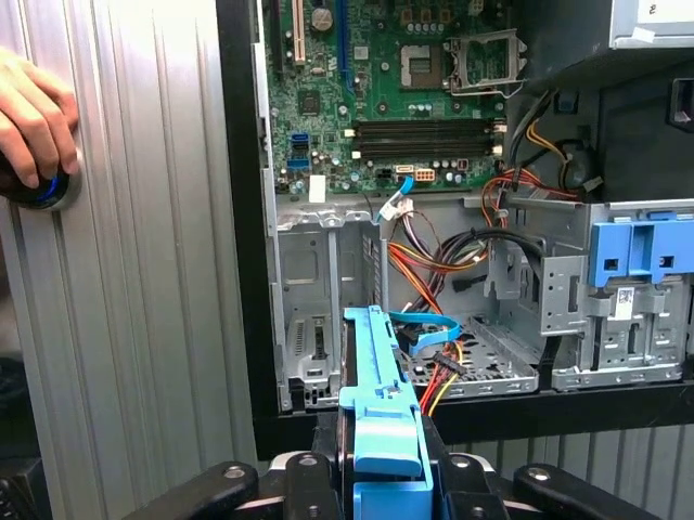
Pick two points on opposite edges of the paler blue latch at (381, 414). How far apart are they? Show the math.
Actual size ≈ 2.0 cm
Edges: (354, 418), (420, 409)
Apparent size = √((420 - 354)² + (418 - 409)²) = 67 px
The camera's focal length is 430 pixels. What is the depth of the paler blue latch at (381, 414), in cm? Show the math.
Depth = focal length · actual size / apparent size = 430 · 2.0 / 67 = 12.8 cm
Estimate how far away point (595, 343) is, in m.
0.330
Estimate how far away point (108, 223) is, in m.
0.439
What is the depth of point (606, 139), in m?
0.435
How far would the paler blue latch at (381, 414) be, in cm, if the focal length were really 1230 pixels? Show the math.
Depth = focal length · actual size / apparent size = 1230 · 2.0 / 67 = 36.7 cm
